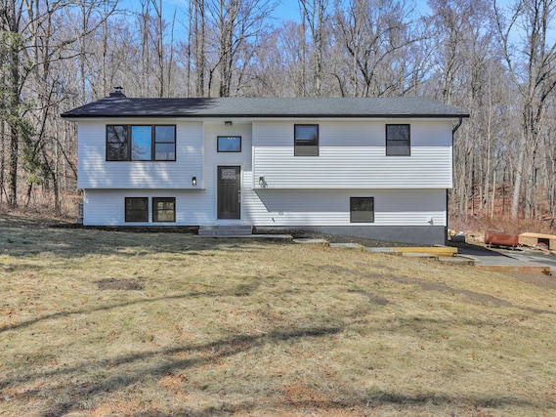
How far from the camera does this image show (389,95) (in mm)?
25440

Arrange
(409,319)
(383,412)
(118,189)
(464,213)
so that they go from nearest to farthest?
(383,412) → (409,319) → (118,189) → (464,213)

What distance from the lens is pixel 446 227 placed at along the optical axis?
538 inches

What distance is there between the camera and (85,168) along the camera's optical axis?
40.9ft

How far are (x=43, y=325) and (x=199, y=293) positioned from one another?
1.90 m

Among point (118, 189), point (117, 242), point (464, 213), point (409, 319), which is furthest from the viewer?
point (464, 213)

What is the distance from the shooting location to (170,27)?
25.4m

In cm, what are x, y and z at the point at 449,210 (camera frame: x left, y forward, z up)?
(-1298, 2896, -15)

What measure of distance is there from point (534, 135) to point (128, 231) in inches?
974

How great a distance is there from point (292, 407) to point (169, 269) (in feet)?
14.1

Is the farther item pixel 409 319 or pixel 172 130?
pixel 172 130

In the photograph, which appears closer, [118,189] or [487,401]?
[487,401]

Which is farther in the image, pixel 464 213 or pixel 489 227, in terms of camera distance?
pixel 464 213

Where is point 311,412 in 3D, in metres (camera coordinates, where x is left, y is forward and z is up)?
(-0.22, 2.51, -1.35)

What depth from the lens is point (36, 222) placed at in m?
12.1

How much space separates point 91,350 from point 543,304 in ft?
22.4

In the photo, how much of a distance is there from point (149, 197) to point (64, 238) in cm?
472

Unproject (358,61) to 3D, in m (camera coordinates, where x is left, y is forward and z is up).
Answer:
(-5.06, 24.12, 9.36)

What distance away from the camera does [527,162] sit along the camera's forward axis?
27.0 meters

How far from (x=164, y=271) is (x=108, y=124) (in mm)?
8485

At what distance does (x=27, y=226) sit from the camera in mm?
10584

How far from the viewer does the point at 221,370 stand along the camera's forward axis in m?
3.02

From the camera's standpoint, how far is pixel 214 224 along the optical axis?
13196mm
